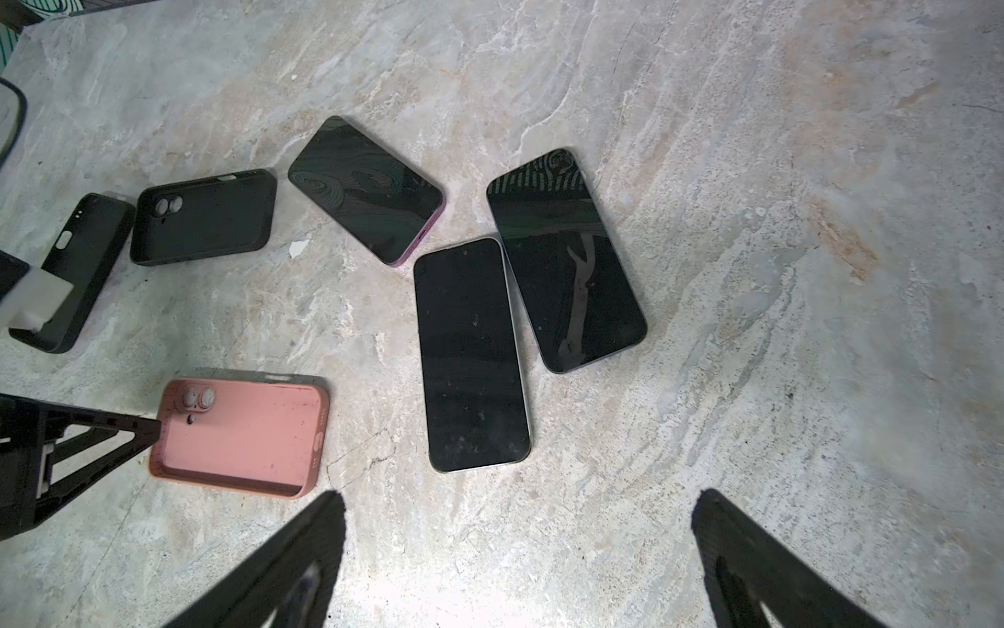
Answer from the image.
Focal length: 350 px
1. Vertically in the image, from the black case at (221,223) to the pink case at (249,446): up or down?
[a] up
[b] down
b
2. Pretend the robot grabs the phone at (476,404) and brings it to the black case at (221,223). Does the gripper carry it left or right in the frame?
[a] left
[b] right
a
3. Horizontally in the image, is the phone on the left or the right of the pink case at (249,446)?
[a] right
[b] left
a
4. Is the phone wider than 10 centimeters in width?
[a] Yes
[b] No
b
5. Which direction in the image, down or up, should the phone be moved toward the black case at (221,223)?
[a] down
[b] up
b
